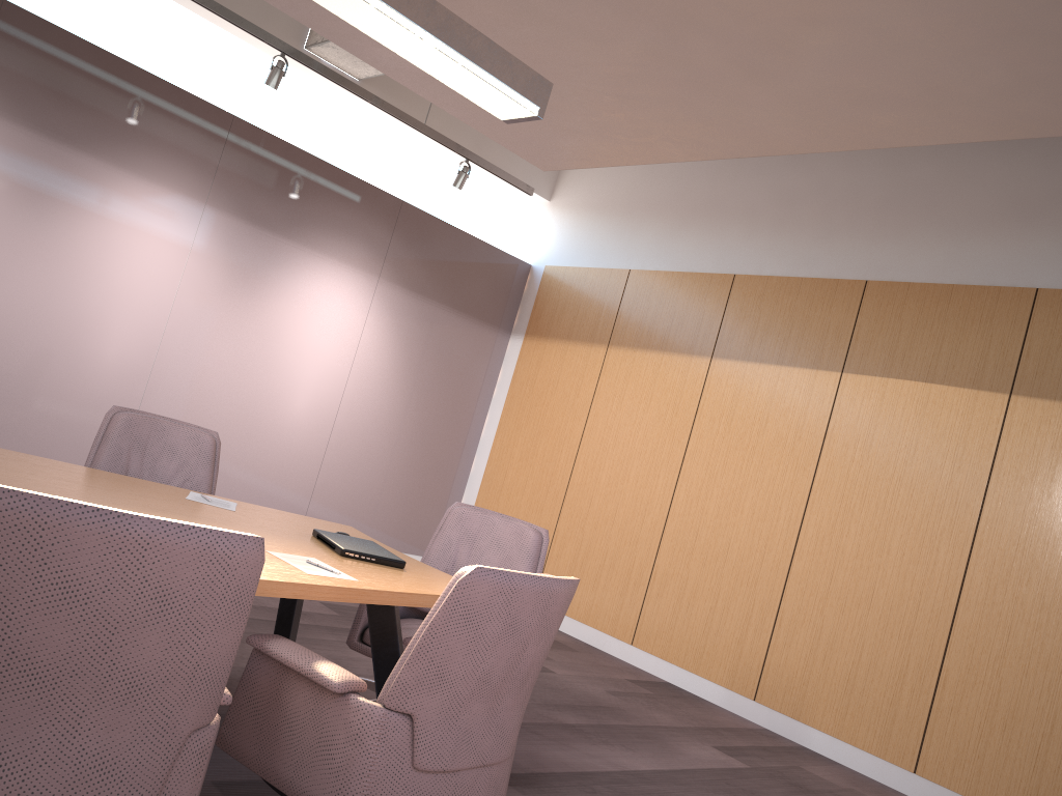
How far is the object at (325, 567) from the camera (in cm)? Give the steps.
Endpoints: (306, 559), (339, 574)
Real span ≈ 10.1 cm
Span in the image = √((339 − 306)² + (574 − 559)²) = 36 px
Focal length ≈ 920 px
Depth = focal length × real span ÷ span in the image = 920 × 10.1 ÷ 36 = 258.1 cm
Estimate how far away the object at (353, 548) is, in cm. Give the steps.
Endpoints: (313, 535), (405, 561)
Real span ≈ 32.0 cm
Span in the image = √((405 − 313)² + (561 − 535)²) = 96 px
Depth = focal length × real span ÷ span in the image = 920 × 32.0 ÷ 96 = 306.7 cm
